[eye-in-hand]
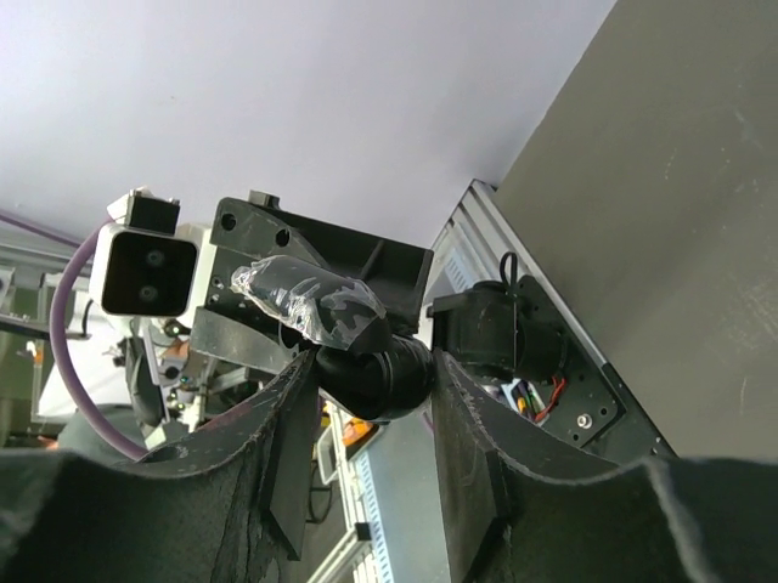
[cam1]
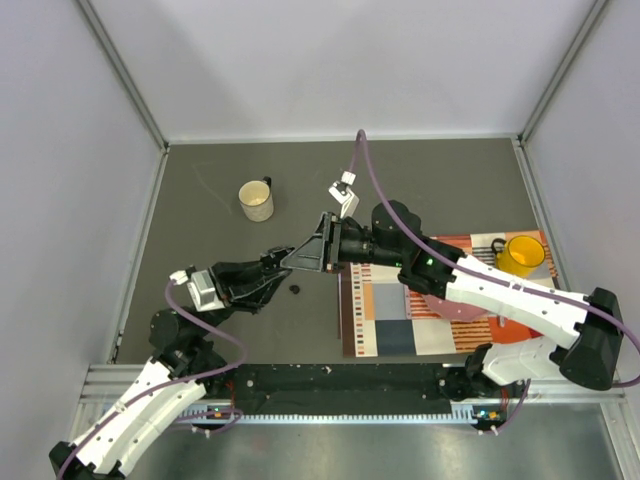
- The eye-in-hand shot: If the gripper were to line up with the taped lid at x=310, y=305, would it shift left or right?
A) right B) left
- B)
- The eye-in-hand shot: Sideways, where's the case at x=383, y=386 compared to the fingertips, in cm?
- right by 0.2 centimetres
